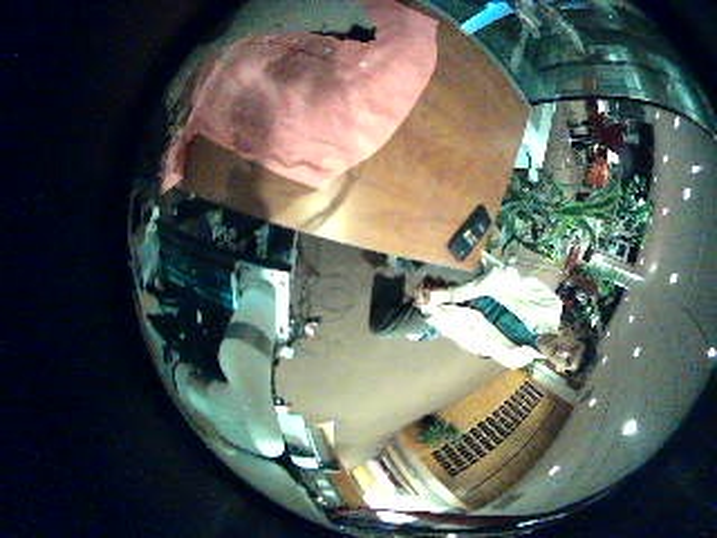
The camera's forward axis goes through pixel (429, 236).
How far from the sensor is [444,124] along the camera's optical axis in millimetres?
323

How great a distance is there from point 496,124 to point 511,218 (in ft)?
1.516

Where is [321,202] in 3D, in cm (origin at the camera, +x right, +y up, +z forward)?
(-18.3, 5.7, 25.0)

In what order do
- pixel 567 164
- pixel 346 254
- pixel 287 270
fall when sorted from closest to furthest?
pixel 287 270 → pixel 346 254 → pixel 567 164

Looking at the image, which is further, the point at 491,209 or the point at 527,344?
the point at 527,344

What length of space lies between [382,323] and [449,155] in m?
0.726

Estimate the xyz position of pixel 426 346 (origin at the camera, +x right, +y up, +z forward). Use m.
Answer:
(-0.040, -1.250, 1.713)

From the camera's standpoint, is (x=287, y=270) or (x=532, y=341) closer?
(x=287, y=270)

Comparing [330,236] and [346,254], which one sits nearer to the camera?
[330,236]

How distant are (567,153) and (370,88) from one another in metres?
3.617

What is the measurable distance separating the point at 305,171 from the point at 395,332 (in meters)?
0.739

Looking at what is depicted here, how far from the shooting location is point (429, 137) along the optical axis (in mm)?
316

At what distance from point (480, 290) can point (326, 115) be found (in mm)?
710

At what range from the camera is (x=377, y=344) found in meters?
1.340

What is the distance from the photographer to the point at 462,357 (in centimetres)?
228.1

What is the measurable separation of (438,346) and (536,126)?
237.7 cm

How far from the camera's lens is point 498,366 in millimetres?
3643

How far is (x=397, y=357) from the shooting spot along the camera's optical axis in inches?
60.18

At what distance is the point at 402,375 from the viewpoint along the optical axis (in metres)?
1.673

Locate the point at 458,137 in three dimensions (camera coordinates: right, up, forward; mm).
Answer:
(64, 228, 350)

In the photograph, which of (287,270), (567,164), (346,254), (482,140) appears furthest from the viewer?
(567,164)

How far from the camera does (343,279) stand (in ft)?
3.379

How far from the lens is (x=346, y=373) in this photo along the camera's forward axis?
1.247 meters
